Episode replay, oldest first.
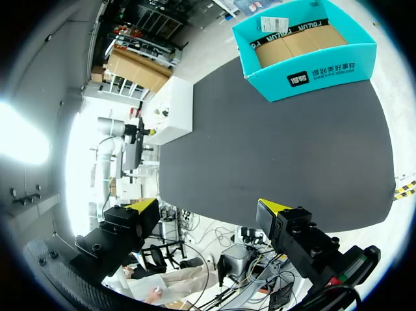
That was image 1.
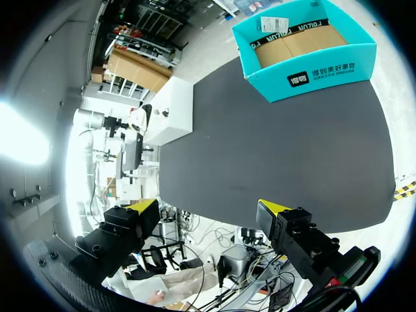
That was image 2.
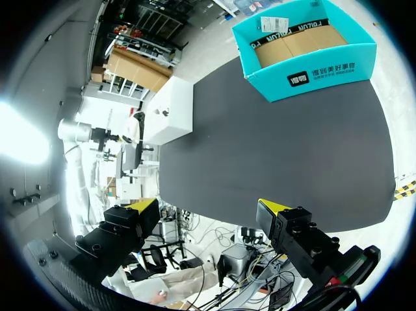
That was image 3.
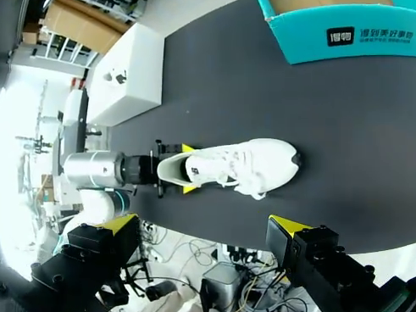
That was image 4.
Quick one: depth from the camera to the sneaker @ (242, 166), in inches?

12.3 in.

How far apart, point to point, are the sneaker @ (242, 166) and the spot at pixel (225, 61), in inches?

11.5 in.

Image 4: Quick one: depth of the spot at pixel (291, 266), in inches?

2.9 in.

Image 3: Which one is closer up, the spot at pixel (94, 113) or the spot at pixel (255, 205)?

The spot at pixel (255, 205).

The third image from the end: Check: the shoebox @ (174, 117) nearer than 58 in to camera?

Yes.

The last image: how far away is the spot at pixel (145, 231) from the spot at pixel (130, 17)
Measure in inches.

139.0 in.

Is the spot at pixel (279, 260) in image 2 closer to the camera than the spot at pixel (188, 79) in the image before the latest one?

Yes.

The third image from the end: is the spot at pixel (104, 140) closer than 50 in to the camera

No.

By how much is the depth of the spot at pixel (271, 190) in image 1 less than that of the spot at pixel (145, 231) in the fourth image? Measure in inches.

56.4 in.

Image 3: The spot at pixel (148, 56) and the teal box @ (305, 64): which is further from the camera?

The spot at pixel (148, 56).

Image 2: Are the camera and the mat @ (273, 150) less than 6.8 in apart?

No.

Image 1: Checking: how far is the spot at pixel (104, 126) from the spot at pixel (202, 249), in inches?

72.3 in.

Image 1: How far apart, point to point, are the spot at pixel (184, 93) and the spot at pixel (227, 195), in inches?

21.6 in.

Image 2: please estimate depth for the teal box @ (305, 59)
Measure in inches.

7.3 in.

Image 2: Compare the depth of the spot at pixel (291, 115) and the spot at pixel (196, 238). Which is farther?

The spot at pixel (196, 238).

